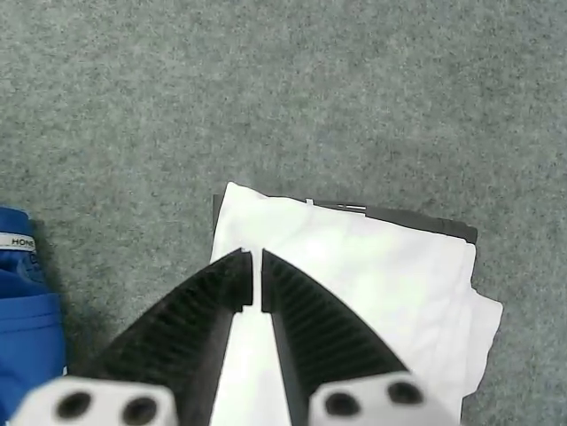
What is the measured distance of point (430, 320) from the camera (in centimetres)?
26.1

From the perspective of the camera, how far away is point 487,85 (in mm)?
307

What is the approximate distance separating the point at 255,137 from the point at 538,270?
0.232 meters

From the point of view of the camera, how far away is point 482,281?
0.969 feet

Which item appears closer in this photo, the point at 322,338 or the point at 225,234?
the point at 322,338

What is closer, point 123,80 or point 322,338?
point 322,338

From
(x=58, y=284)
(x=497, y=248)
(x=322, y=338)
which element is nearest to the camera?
(x=322, y=338)

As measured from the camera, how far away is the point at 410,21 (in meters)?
0.301

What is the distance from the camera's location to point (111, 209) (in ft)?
0.855

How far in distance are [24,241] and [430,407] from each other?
0.240 meters

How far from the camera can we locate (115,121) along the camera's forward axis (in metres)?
0.265

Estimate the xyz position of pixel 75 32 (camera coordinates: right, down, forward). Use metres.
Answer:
(-0.134, -0.116, 0.266)

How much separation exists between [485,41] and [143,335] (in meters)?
0.328

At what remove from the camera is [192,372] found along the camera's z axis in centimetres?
8.4

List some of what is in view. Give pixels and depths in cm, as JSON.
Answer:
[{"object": "white shirt", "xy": [354, 294], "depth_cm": 25.4}, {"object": "dark shirt", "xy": [426, 224], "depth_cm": 27.1}]

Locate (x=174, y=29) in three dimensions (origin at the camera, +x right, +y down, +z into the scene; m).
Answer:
(-0.071, -0.122, 0.275)

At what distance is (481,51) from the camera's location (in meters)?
0.308
